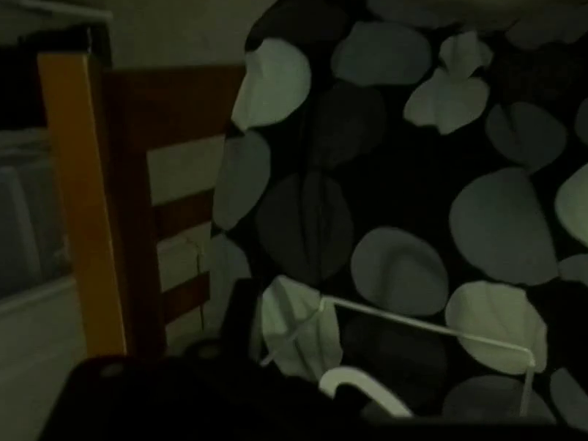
### Is the point at <18, 16> nearer to the camera than the point at <394, 242>, or the other way round? Reply in plain English.
That would be the point at <394, 242>.

### Quick one: how much further out is the point at <354, 275> than the point at <564, 182> (metres)? Reply in plain English.
Roughly 0.089 m.

### The point at <536, 242> — depth (metres)? Reply in plain English.
Looks like 0.420 m.

